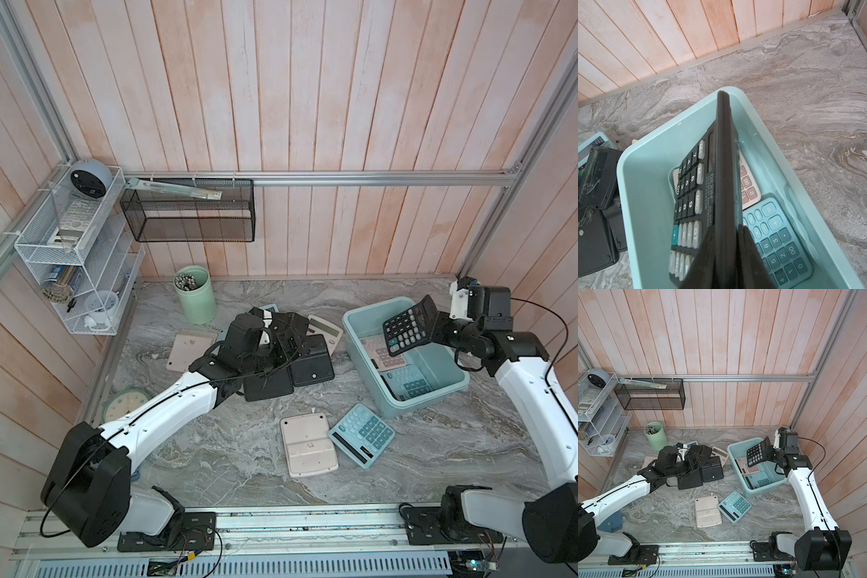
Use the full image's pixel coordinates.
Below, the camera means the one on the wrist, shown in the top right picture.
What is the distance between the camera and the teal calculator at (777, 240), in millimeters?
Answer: 263 mm
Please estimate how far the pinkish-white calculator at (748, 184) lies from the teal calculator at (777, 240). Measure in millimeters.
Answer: 96 mm
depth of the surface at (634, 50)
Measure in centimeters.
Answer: 45.4 cm
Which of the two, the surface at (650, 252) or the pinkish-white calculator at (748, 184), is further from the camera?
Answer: the pinkish-white calculator at (748, 184)
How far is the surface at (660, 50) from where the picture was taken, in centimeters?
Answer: 45.9 cm
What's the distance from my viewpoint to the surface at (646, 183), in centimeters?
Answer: 26.8 cm
